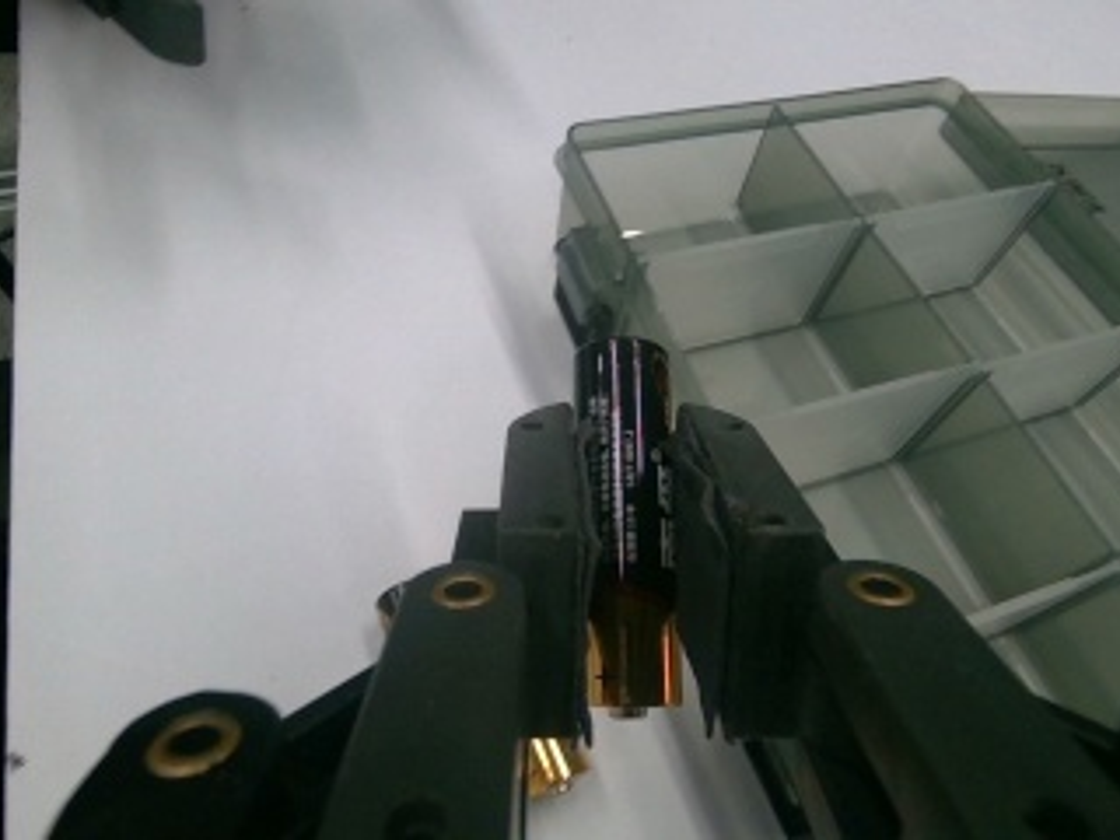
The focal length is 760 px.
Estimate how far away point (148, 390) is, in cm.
19.2
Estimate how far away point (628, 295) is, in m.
0.18
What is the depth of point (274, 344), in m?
0.20
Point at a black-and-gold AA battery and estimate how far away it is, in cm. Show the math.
Location: (624, 411)
Edges: (620, 337), (634, 715)
Span in the image = √((634 - 620)² + (715 - 337)²) = 378 px
True span ≈ 5.4 cm
Distance = focal length · true span / span in the image = 760 · 5.4 / 378 = 10.9 cm
